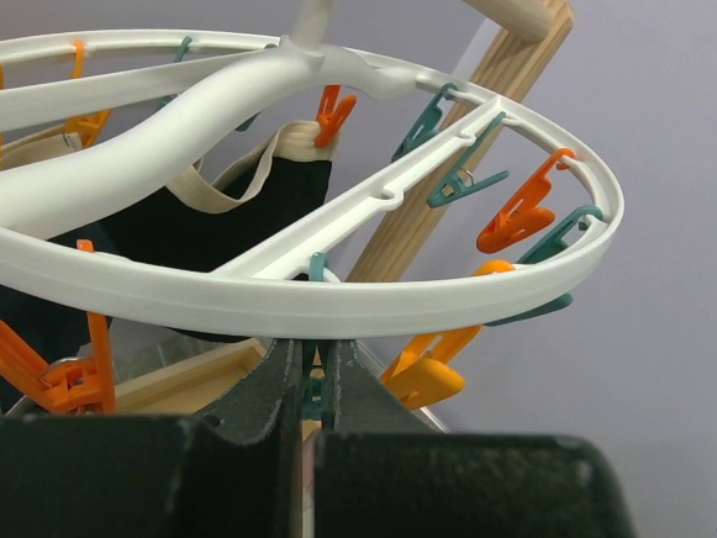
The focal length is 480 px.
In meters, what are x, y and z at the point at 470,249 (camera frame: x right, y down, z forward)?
(0.186, -0.032, 0.808)

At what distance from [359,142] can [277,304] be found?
0.66 m

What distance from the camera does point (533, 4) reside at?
34.4cm

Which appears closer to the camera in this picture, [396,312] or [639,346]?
[396,312]

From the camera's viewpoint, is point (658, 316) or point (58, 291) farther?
point (658, 316)

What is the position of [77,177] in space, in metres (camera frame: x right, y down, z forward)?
(-0.090, -0.029, 0.150)

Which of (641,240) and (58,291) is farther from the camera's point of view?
(641,240)

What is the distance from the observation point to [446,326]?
0.453ft

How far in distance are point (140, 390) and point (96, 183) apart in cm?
46.8

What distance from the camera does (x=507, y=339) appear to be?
31.47 inches

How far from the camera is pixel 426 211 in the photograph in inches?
18.60

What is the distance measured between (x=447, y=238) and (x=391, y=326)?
716 mm

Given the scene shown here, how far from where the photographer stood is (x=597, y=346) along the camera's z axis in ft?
2.38

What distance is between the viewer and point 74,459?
0.03 m

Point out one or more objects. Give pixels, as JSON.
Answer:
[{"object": "teal clip", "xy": [310, 396]}]

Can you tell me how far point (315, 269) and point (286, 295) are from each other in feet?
0.11

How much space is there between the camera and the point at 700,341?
2.142 ft

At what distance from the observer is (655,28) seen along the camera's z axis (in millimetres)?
619
